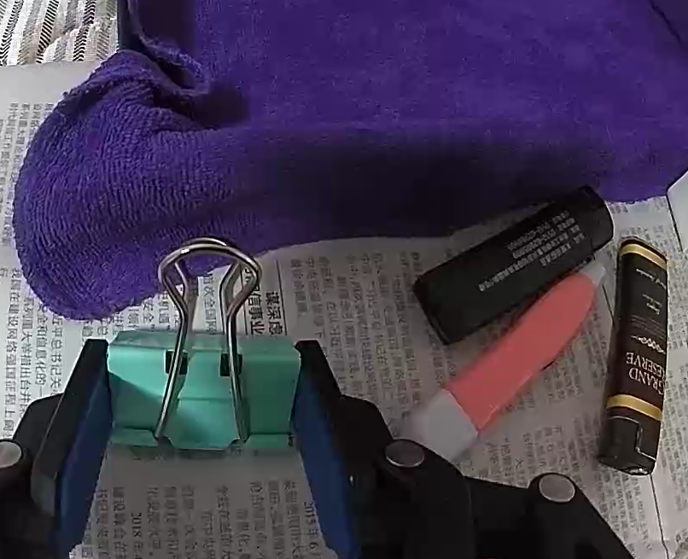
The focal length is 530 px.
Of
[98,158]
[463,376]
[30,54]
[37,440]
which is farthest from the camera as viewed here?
[30,54]

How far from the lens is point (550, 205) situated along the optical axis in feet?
0.53

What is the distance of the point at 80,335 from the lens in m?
0.12

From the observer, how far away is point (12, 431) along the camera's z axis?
4.05 inches

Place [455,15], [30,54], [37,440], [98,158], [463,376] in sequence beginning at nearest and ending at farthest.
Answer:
[37,440]
[98,158]
[463,376]
[30,54]
[455,15]

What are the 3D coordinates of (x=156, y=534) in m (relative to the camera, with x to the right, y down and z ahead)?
(-0.039, 0.060, 0.104)

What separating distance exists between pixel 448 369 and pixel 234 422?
6.2 centimetres

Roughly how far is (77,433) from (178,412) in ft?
0.10

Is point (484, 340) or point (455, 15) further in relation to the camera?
point (455, 15)

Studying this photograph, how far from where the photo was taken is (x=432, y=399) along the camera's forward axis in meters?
0.13

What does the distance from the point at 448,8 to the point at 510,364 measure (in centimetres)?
15.1

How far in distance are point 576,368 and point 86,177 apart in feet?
0.48

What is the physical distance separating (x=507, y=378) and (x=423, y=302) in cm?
3.1

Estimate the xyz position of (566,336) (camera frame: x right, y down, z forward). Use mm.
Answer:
(66, 18, 143)

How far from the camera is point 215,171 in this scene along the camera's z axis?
4.25 inches

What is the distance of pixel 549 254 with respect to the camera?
0.15m

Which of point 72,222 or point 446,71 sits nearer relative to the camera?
point 72,222

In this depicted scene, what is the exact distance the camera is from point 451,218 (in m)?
0.15

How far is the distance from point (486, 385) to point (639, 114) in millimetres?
164

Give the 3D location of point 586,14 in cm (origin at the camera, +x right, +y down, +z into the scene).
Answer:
(14.1, -13.3, 23.6)

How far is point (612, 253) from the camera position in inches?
6.90

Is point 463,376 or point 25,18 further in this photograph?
point 25,18

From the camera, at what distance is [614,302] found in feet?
0.55
